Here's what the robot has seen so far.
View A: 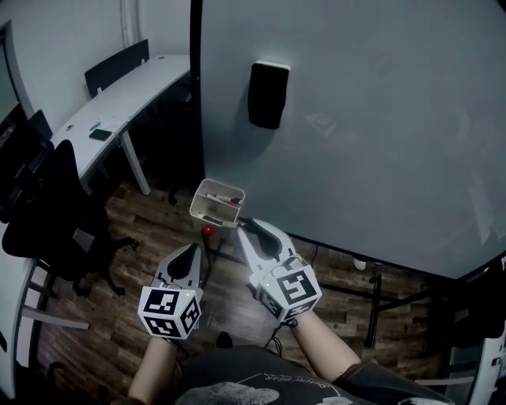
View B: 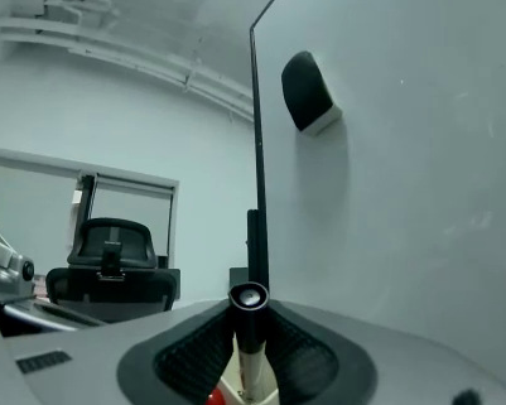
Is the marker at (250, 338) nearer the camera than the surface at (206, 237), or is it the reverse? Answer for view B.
The marker at (250, 338) is the nearer one.
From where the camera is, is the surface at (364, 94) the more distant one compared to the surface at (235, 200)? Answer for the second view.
No
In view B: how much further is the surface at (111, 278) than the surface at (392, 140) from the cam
The surface at (111, 278) sits 41.5 cm further back.
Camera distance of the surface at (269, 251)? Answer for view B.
26.9 cm from the camera.
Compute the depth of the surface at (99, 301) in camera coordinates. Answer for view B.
The camera is 55.6 cm from the surface at (99, 301).
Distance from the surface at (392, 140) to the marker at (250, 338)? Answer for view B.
Approximately 18.4 cm.
